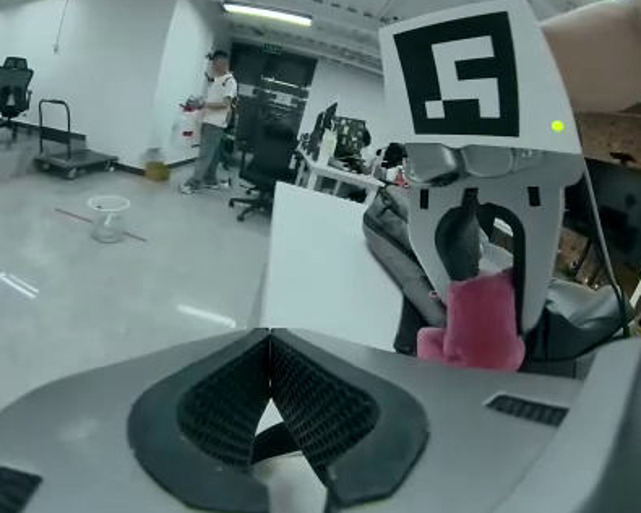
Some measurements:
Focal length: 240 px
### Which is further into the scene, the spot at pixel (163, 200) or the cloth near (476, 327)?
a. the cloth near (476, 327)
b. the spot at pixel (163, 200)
b

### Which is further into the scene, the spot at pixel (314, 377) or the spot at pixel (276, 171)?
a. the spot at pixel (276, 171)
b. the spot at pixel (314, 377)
a

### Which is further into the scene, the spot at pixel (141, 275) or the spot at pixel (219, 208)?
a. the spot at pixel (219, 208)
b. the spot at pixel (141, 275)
a

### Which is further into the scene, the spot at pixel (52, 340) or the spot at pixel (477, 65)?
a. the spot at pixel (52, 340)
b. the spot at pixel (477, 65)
a

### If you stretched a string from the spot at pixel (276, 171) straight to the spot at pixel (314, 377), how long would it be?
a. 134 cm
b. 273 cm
b

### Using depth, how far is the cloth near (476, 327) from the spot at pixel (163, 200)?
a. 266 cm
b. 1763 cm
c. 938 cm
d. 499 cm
a

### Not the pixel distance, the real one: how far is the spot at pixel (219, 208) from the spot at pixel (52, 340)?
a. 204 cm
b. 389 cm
a

